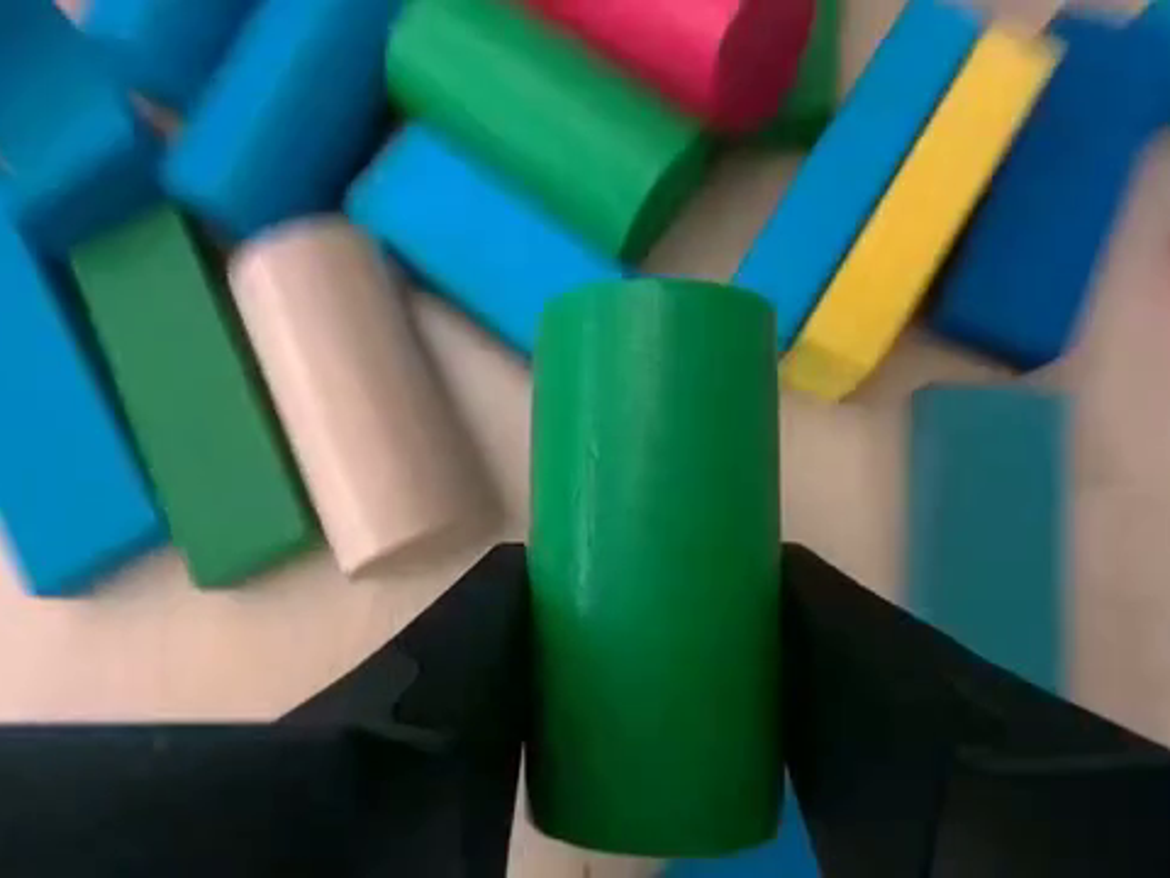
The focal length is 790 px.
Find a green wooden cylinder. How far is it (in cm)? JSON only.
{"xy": [654, 562], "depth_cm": 8.3}
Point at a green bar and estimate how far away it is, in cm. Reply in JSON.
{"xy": [191, 391], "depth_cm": 15.1}
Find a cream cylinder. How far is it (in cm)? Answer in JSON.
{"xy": [349, 391], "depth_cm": 13.8}
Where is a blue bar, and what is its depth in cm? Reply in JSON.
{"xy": [8, 379], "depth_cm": 15.3}
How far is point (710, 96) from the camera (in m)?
0.136
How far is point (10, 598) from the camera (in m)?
0.160
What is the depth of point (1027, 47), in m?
0.146
